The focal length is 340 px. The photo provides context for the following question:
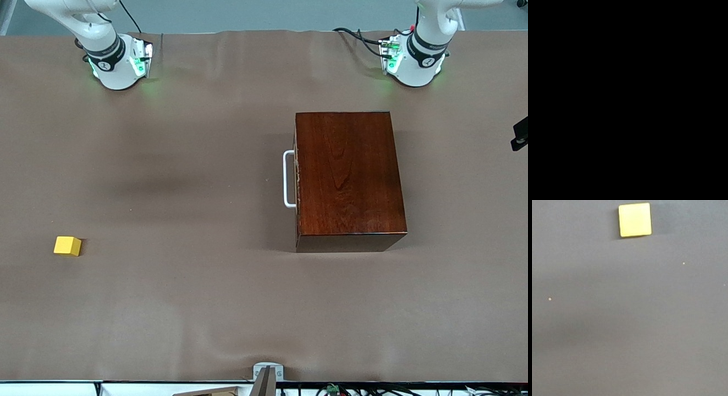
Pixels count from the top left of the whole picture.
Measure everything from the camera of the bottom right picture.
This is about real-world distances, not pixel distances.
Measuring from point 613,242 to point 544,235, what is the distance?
120mm

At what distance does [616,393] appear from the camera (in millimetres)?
642

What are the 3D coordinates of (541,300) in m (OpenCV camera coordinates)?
(-0.161, 0.004, 0.601)

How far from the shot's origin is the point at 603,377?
63.4 cm

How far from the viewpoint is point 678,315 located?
61.1 centimetres

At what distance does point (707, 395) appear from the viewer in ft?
2.117

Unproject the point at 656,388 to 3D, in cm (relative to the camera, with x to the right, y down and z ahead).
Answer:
(4.9, 17.1, 64.0)

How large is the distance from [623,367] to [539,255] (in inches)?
10.09

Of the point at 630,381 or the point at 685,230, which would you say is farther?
the point at 630,381

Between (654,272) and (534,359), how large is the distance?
0.905 ft

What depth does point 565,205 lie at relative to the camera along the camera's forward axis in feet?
1.863

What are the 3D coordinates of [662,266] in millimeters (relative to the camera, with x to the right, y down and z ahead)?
(56, -56, 592)

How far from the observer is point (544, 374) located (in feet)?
2.069

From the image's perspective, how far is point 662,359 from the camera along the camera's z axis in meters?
0.628

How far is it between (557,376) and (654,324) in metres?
0.207

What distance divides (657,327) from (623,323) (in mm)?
62

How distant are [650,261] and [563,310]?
0.589 ft

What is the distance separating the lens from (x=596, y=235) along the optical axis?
22.82 inches

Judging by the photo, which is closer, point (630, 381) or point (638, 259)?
point (638, 259)

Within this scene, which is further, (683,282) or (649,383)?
(649,383)

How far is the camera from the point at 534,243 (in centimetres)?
58.0
